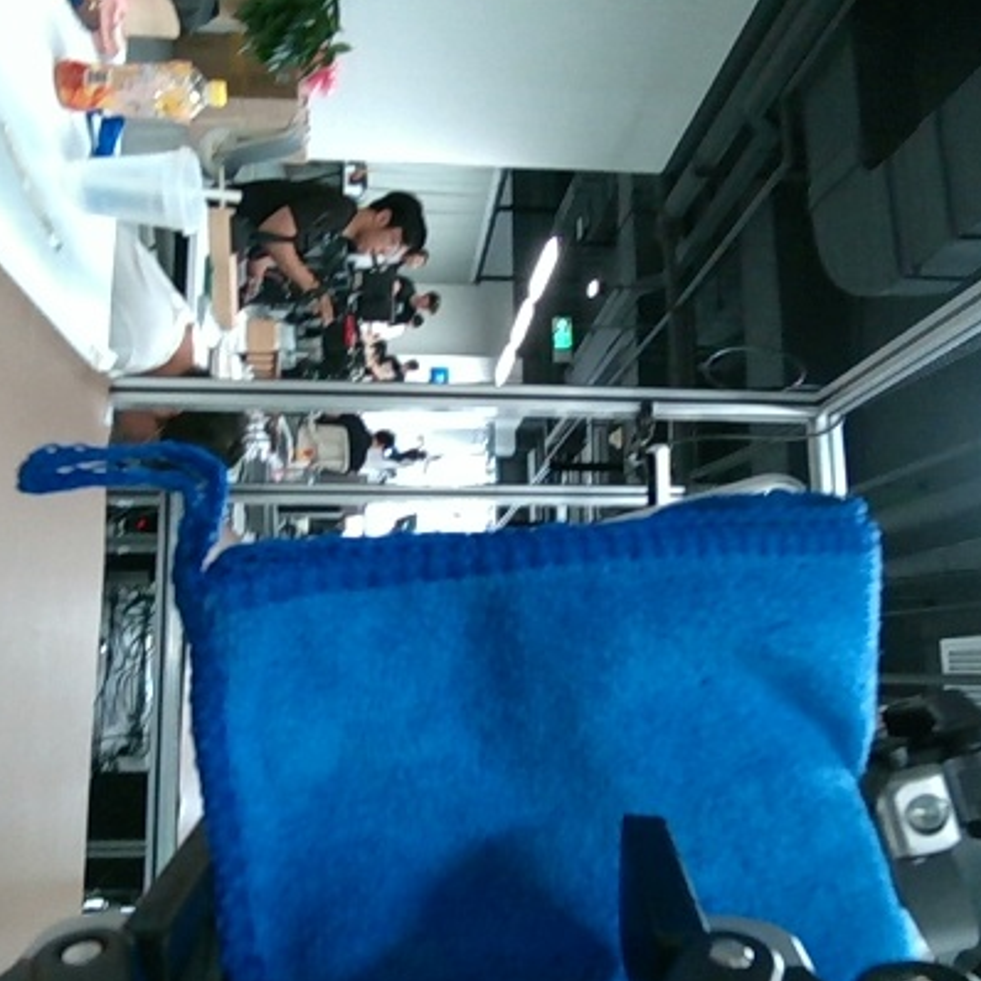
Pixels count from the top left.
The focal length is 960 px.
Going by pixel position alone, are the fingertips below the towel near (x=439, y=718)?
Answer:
Yes.
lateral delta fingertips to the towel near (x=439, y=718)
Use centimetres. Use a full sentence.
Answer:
The left/right gap between the gripper fingers and the towel near (x=439, y=718) measures 0.2 centimeters to the right.
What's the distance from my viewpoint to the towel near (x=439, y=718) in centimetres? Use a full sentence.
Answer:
The distance from the camera to the towel near (x=439, y=718) is 15.0 centimeters.
